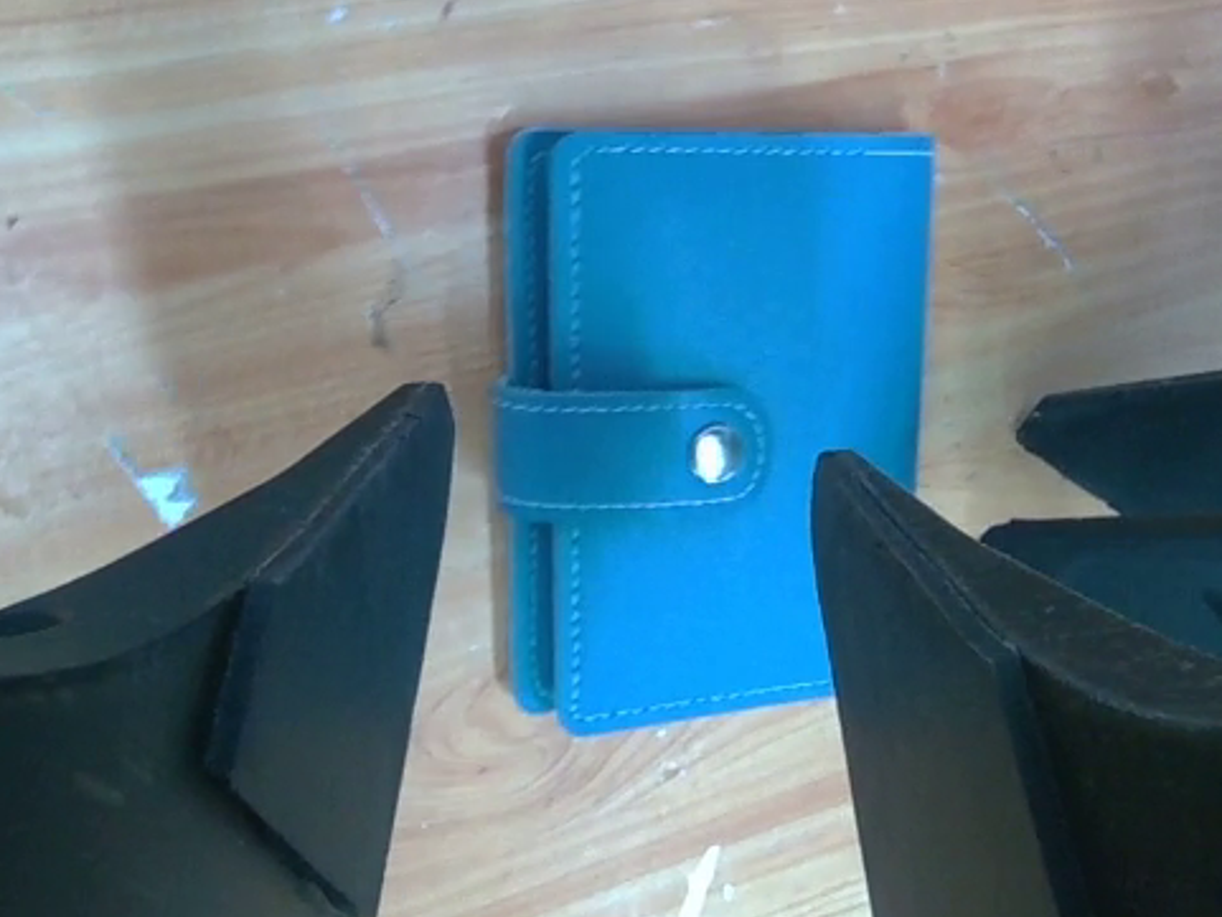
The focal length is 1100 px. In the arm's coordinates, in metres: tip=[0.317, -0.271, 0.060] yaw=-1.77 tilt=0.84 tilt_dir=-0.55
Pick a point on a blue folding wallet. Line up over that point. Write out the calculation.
Blue folding wallet: pixel (712, 250)
Going straight down, the gripper lands at: (553, 427)
Error right in the picture ≈ 0.028 m
Error up in the picture ≈ 0.029 m
Picture right, in the arm's axes = (cos(yaw), sin(yaw)) = (cos(-1.77), sin(-1.77)) = (-0.198, -0.980)
Picture up, in the arm's axes = (-sin(yaw), cos(yaw)) = (0.980, -0.198)
Move = error right × picture right + error up × picture up = 0.028 × (-0.198, -0.980) + 0.029 × (0.980, -0.198) = (0.023, -0.033) m
Target = tip + move = (0.317, -0.271) + (0.023, -0.033) = (0.340, -0.304) m
Distance to move = √(0.023² + (-0.033)²) = 0.040 m
Lined up before moving (within 0.02 m)? 0.040 ≥ 0.02, so no
